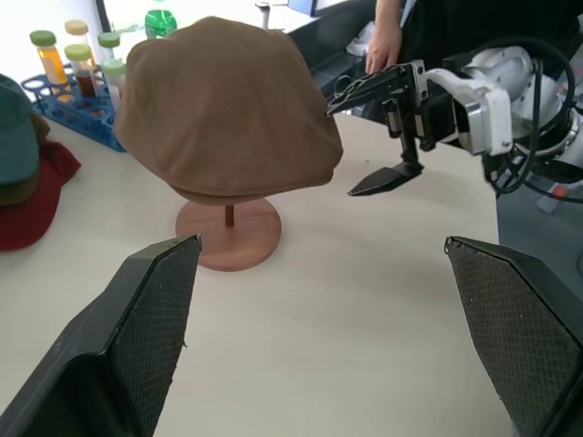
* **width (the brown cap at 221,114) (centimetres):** 18.4
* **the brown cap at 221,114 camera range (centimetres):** 29.0
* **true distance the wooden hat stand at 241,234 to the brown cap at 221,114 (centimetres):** 20.3
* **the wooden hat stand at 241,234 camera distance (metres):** 0.464
